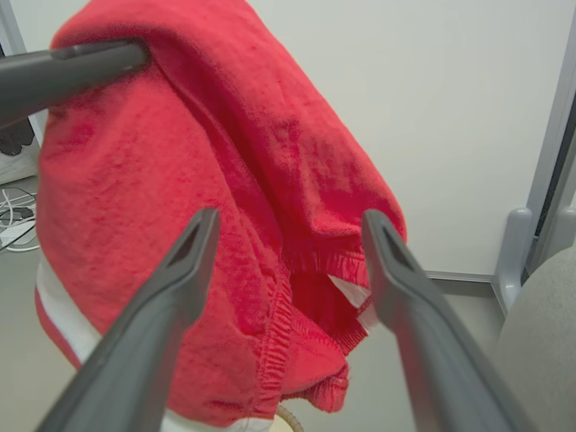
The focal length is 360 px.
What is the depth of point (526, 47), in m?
0.526
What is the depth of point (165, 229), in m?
0.130
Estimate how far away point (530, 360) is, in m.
0.386
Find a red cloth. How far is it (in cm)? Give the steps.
Position in the image: (216, 132)
Edges: (80, 312), (328, 105)
Size in pixels = sqrt((328 - 80)^2 + (312 - 105)^2) = 323 px
Physical size: about 12.2 cm
Distance = focal length * physical size / size in pixels = 360 * 12.2 / 323 = 13.6 cm
